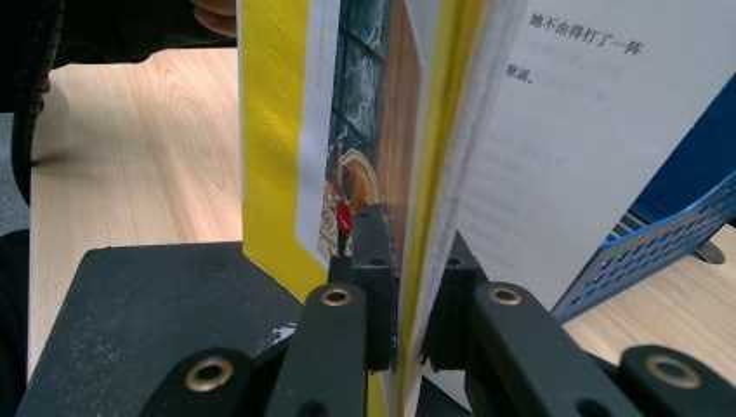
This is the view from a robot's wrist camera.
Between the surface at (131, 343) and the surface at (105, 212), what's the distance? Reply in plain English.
It's about 14.5 cm.
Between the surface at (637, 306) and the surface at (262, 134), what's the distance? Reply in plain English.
It's about 30.2 cm.
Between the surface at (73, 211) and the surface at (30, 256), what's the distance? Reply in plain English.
It's about 4.3 cm.
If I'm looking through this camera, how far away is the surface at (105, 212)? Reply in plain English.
Its depth is about 26.9 cm.
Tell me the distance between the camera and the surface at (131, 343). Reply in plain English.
About 16.5 cm from the camera.
